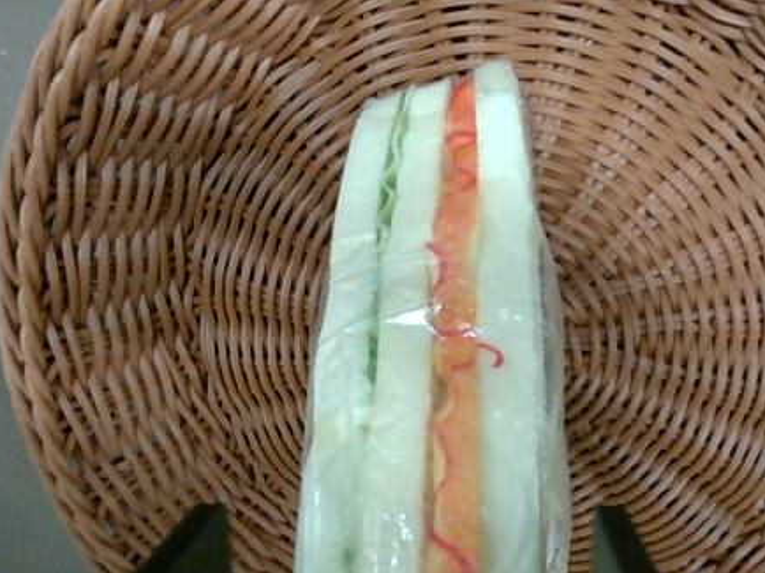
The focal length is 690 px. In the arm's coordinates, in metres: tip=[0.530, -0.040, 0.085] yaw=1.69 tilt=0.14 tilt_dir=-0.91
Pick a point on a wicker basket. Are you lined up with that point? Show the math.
Wicker basket: pixel (744, 224)
Going straight down, the gripper lands at: (415, 522)
Offset right in the picture ≈ 0.089 m
Offset up in the picture ≈ 0.063 m
Picture right, in the arm's axes = (cos(yaw), sin(yaw)) = (cos(1.69), sin(1.69)) = (-0.119, 0.993)
Picture up, in the arm's axes = (-sin(yaw), cos(yaw)) = (-0.993, -0.119)
Move = offset right × picture right + offset up × picture up = 0.089 × (-0.119, 0.993) + 0.063 × (-0.993, -0.119) = (-0.073, 0.081) m
Goal = tip + move = (0.530, -0.040) + (-0.073, 0.081) = (0.457, 0.041) m
Length of the move = √((-0.073)² + 0.081²) = 0.109 m
Lined up (within 0.02 m)? 0.109 ≥ 0.02, so no
